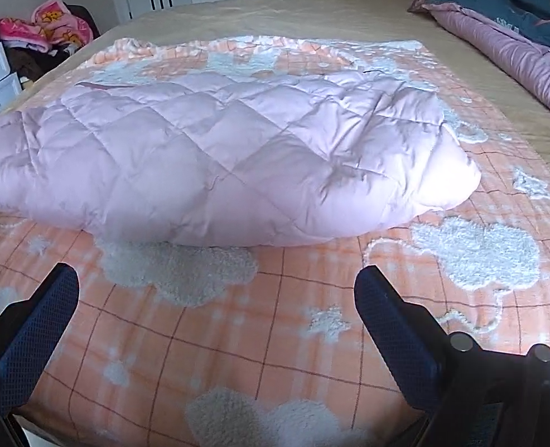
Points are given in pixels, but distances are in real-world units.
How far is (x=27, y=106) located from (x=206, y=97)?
0.603 meters

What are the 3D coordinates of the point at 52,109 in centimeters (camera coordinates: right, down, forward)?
(-32.1, -16.1, 40.1)

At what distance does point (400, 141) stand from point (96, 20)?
3393mm

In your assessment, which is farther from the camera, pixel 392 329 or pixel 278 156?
pixel 278 156

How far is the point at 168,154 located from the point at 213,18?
117.7 cm

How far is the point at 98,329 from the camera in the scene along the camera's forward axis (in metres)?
0.268

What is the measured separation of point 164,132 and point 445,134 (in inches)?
10.11

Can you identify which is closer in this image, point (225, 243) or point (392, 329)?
point (392, 329)

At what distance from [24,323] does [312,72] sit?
0.693m

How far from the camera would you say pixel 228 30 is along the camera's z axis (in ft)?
3.214

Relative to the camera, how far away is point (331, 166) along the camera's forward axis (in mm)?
282

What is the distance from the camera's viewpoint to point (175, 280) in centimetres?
30.6

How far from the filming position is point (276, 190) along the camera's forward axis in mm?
267

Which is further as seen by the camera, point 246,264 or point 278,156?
point 246,264

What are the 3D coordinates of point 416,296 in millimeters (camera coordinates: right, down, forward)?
(124, 65, 276)

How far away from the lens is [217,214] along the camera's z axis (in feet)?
0.905

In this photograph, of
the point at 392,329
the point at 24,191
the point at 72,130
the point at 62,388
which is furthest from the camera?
the point at 72,130

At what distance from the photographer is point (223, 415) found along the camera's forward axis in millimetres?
228

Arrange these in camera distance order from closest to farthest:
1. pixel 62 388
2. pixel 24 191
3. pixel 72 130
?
pixel 62 388 < pixel 24 191 < pixel 72 130

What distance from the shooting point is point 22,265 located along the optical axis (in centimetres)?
30.7

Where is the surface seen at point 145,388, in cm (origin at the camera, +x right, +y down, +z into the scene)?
(-9.6, 13.6, 23.9)

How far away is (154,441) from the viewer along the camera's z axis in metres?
0.219
